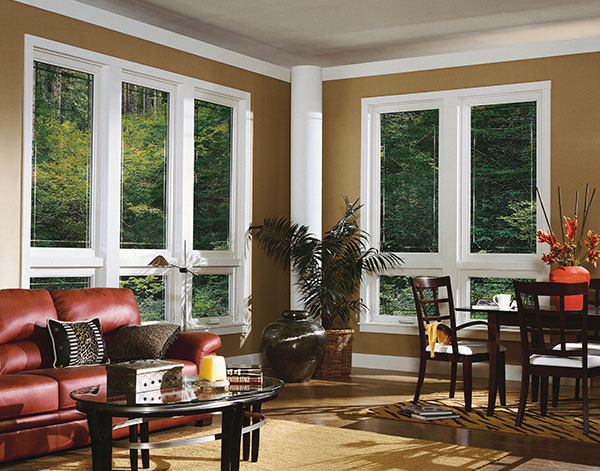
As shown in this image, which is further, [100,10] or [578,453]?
[100,10]

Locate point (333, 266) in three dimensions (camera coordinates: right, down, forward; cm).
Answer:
(32, 29, 774)

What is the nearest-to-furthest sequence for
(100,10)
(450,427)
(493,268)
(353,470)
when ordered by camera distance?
(353,470) < (450,427) < (100,10) < (493,268)

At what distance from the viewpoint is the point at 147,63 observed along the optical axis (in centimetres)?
677

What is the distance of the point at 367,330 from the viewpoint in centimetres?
805

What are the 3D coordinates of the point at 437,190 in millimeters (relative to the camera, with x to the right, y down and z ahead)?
(1320, -432, 7824)

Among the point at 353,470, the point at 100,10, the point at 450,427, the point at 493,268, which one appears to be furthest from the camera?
the point at 493,268

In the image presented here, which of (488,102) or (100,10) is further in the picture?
(488,102)

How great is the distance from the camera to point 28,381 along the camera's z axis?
4.28 meters

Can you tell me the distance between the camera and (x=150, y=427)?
16.0ft

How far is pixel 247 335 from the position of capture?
7.82m

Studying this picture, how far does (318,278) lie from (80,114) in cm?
276

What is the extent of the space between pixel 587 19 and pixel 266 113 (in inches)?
122

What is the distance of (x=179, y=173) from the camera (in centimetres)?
707

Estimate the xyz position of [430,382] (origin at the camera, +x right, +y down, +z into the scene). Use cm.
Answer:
(113, 128, 709)

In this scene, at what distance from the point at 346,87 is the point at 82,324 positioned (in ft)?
13.9

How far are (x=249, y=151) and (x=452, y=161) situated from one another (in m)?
1.94

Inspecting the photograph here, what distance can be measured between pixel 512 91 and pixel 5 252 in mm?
4582

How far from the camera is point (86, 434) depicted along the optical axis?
4.57m

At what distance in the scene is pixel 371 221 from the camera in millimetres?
8109

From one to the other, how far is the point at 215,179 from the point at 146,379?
13.2 feet

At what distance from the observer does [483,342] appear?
6.74m
